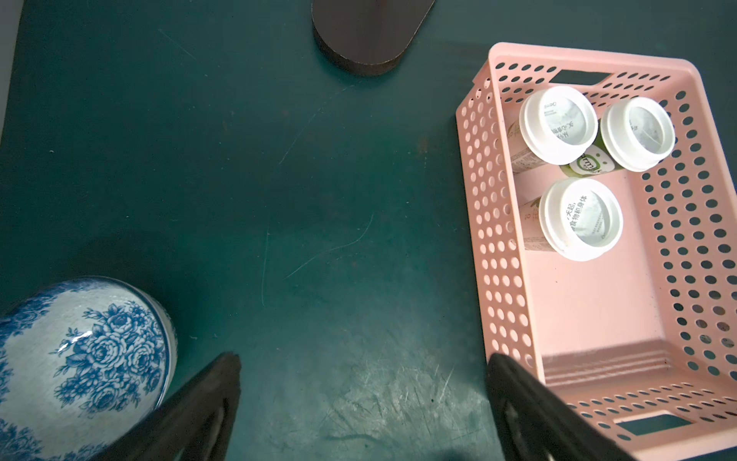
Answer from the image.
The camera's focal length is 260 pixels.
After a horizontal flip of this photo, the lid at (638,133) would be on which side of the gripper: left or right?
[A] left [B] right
A
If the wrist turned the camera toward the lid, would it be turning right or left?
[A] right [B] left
A
